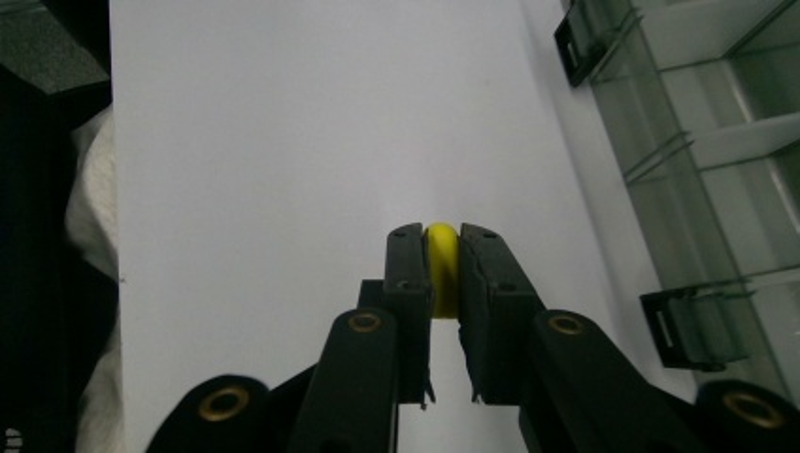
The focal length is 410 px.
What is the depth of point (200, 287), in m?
0.170
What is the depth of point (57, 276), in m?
0.224
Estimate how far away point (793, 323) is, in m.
0.154
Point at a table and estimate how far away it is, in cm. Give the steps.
Location: (302, 142)
Edge pixels: (120, 225), (627, 201)
Size in the image = sqrt((627 - 120)**2 + (225 - 201)**2) = 508 px
Actual size ~ 21.7 cm
Depth = focal length * actual size / size in the image = 410 * 21.7 / 508 = 17.5 cm
